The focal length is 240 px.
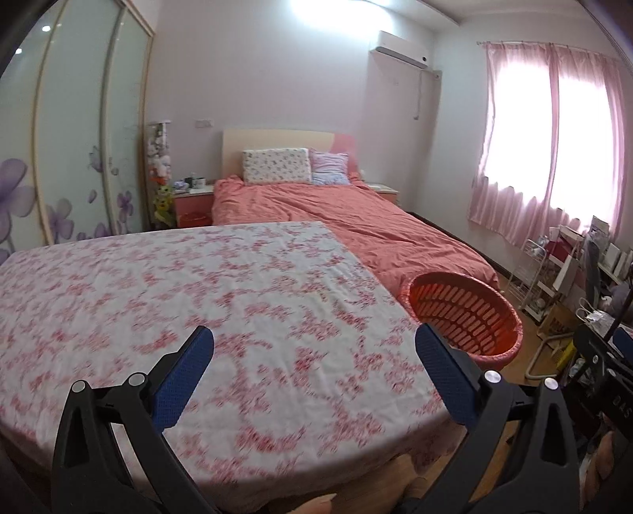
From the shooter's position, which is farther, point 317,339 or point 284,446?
point 317,339

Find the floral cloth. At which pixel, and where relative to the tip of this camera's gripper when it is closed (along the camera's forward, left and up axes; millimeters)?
(198, 308), offset (196, 173, -41)

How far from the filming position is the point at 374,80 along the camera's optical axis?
2.327m

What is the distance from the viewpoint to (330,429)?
19.4 centimetres

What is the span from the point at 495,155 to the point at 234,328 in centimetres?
289.7

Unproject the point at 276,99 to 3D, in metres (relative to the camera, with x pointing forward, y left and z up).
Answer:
(2.151, 0.406, 1.657)

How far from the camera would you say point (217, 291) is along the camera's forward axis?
36.8 cm

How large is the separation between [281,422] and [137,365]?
185mm

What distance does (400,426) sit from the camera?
7.70 inches

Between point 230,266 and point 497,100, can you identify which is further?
point 497,100

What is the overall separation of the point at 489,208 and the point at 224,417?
2872 millimetres

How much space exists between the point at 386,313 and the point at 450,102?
3332 millimetres

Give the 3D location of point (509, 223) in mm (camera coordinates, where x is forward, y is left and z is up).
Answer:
(1904, -1986, 344)

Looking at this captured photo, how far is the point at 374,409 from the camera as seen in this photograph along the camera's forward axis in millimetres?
216

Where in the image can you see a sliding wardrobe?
(71, 150)

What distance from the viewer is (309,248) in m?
0.540

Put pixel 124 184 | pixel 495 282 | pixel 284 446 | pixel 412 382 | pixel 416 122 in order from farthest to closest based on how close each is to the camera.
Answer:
pixel 416 122
pixel 124 184
pixel 495 282
pixel 412 382
pixel 284 446

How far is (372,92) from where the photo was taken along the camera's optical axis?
240.1 cm

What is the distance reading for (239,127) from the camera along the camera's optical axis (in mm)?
2171
